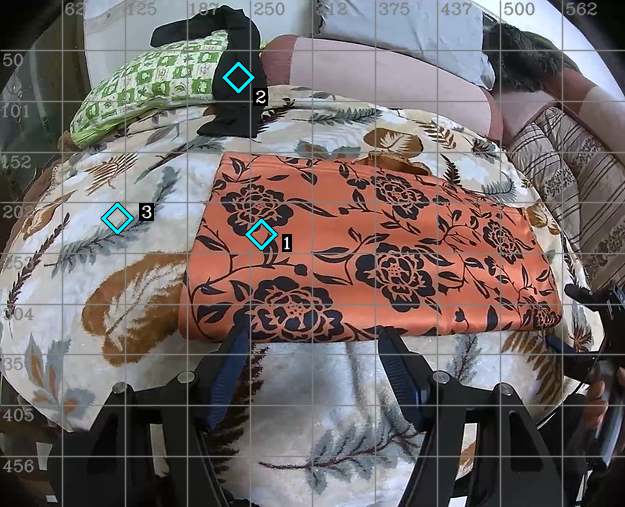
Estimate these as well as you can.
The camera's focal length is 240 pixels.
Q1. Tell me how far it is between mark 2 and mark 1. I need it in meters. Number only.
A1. 0.415

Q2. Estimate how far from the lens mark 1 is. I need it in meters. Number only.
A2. 0.217

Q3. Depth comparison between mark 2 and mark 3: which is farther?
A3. mark 2

